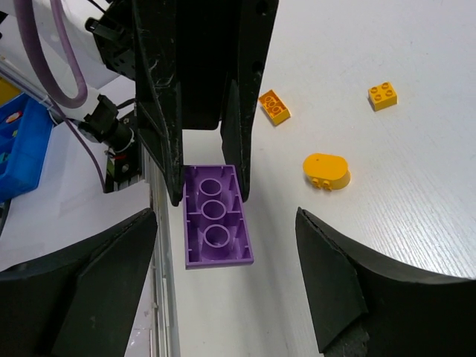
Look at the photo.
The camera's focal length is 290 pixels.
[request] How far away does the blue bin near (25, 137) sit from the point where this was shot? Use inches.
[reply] 32.1 inches.
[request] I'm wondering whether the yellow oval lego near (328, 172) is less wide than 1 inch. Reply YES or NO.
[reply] NO.
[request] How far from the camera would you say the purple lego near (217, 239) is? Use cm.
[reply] 15.1 centimetres.
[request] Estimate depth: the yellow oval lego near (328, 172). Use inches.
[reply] 15.8 inches.
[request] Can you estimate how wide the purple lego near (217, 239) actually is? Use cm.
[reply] 3.1 centimetres.
